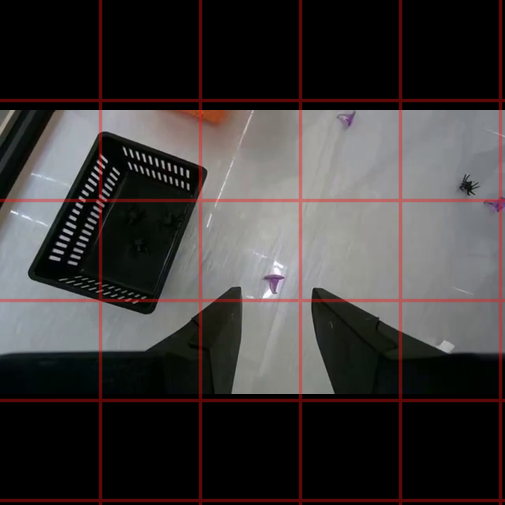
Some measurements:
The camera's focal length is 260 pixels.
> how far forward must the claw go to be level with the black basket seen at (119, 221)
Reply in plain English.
Around 18.7 centimetres to go.
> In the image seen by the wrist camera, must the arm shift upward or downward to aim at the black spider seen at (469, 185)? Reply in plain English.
In the picture, up.
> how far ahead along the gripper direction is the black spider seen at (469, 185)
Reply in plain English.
Around 29.7 centimetres forward.
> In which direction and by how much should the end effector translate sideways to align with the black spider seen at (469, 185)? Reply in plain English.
Probably 31.2 centimetres to the right.
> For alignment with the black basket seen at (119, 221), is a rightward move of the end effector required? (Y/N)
N.
